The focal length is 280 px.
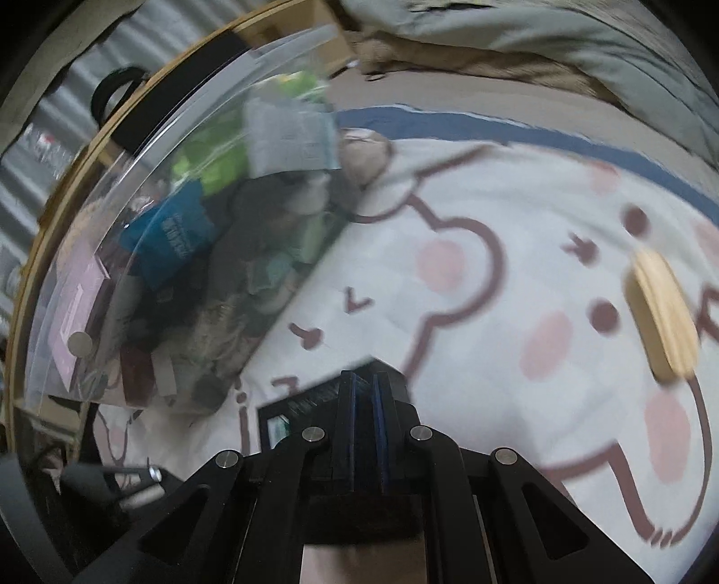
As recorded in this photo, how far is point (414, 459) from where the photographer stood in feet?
0.23

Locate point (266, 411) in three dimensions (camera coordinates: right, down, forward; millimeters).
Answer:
(-65, 70, 172)

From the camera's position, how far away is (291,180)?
0.21 meters

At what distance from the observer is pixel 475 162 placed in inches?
8.54

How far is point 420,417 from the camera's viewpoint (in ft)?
0.54

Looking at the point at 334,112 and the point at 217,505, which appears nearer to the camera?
the point at 217,505

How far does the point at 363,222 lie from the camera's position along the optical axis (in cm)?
28.0

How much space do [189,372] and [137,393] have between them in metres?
0.06

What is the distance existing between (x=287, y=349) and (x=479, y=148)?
261 millimetres

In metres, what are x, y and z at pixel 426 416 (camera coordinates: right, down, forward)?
(0.040, 0.068, 0.163)

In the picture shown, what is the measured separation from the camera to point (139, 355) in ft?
0.55

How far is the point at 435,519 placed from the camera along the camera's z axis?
0.05m

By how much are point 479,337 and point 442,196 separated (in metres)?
0.14

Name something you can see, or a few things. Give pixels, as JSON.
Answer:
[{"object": "wooden disc", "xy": [665, 315]}]

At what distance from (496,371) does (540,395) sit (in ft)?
0.11

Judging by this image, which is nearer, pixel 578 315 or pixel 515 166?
pixel 578 315

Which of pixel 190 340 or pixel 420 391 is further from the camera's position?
pixel 190 340

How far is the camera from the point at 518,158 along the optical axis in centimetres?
19.0
